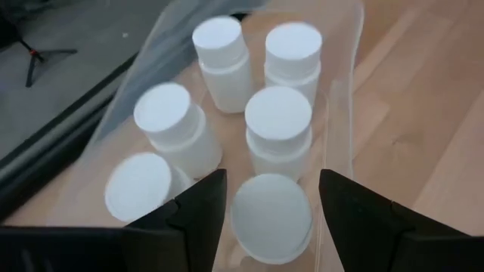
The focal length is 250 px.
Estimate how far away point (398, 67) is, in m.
0.223
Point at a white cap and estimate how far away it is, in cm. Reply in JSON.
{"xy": [217, 37], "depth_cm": 16.3}
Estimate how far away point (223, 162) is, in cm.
19.8
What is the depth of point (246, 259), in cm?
16.0
